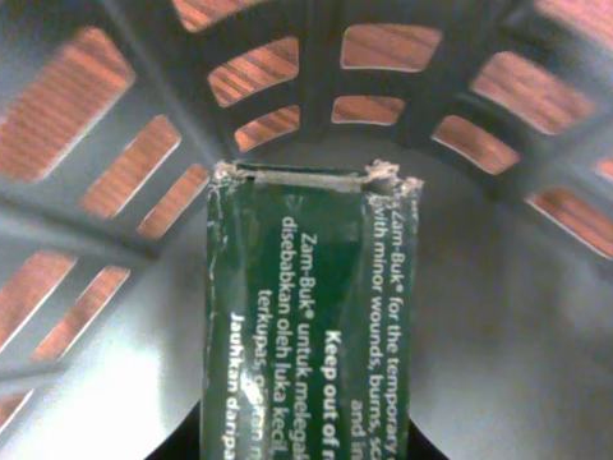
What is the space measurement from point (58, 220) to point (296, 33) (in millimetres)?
52

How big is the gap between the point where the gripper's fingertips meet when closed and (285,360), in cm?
4.0

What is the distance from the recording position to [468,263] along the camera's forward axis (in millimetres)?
119

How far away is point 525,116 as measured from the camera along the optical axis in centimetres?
8.6

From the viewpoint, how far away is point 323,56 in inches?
3.20

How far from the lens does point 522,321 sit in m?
0.118

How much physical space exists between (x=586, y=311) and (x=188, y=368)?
11.2cm

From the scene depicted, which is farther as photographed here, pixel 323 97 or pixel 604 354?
pixel 604 354

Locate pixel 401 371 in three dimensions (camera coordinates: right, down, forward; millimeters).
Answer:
(14, 20, 60)

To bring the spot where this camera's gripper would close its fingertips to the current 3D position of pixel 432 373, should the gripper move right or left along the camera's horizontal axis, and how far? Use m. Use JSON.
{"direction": "right", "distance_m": 0.039}

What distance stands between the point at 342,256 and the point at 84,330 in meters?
0.076

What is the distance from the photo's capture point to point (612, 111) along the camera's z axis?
0.239 ft

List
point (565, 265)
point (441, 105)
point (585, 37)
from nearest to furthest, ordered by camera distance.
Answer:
1. point (585, 37)
2. point (441, 105)
3. point (565, 265)

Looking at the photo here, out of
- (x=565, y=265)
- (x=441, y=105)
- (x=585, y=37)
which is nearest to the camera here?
(x=585, y=37)

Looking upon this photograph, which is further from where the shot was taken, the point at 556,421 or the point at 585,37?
the point at 556,421

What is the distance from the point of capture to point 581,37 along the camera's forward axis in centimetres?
6.6

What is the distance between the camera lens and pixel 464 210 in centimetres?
11.9

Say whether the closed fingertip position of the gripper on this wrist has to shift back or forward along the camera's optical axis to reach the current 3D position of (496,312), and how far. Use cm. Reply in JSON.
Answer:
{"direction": "forward", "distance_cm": 2.3}

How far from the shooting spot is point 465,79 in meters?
0.085

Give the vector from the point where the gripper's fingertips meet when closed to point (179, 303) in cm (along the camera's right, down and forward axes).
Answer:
(-3.1, -1.4, 1.8)

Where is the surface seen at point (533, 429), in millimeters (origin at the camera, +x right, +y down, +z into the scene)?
(63, 56, 117)

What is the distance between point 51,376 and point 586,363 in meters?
0.142

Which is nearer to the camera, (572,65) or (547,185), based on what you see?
(572,65)

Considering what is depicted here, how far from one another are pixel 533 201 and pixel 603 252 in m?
0.021

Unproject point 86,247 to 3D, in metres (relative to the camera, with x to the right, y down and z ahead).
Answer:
(-0.043, 0.003, 0.079)

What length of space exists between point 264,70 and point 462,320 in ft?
0.282

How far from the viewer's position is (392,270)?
0.061 meters
